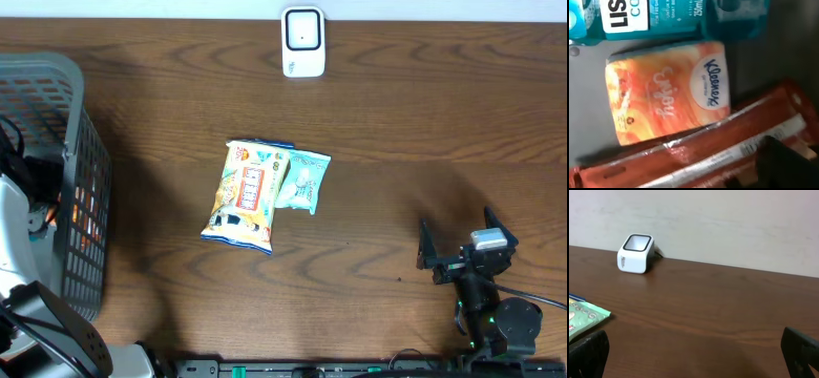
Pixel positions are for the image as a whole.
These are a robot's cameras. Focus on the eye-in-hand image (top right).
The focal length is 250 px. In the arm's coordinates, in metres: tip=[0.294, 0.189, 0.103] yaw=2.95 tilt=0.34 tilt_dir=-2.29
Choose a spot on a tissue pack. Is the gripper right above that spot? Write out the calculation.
Tissue pack: pixel (670, 92)
Spot straight below the gripper: (640, 102)
Gap right in the picture ≈ 0.017 m
Gap up in the picture ≈ 0.006 m
Picture right, in the arm's axes = (cos(yaw), sin(yaw)) = (cos(2.95), sin(2.95)) = (-0.982, 0.190)
Picture up, in the arm's axes = (-sin(yaw), cos(yaw)) = (-0.190, -0.982)
Move = gap right * picture right + gap up * picture up = 0.017 * (-0.982, 0.190) + 0.006 * (-0.190, -0.982) = (-0.018, -0.003) m
New position = tip + move = (0.294, 0.189) + (-0.018, -0.003) = (0.276, 0.186) m
Length of the move = sqrt((-0.018)^2 + (-0.003)^2) = 0.018 m
Lined up (within 0.02 m)? 0.018 < 0.02, so yes
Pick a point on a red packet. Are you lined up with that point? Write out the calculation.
Red packet: pixel (705, 146)
Spot straight below the gripper: (640, 102)
Gap right in the picture ≈ 0.041 m
Gap up in the picture ≈ -0.031 m
Picture right, in the arm's axes = (cos(yaw), sin(yaw)) = (cos(2.95), sin(2.95)) = (-0.982, 0.190)
Picture up, in the arm's axes = (-sin(yaw), cos(yaw)) = (-0.190, -0.982)
Move = gap right * picture right + gap up * picture up = 0.041 * (-0.982, 0.190) + (-0.031) * (-0.190, -0.982) = (-0.034, 0.038) m
New position = tip + move = (0.294, 0.189) + (-0.034, 0.038) = (0.260, 0.227) m
Length of the move = sqrt((-0.034)^2 + 0.038^2) = 0.051 m
Lined up (within 0.02 m)? 0.051 >= 0.02, so no
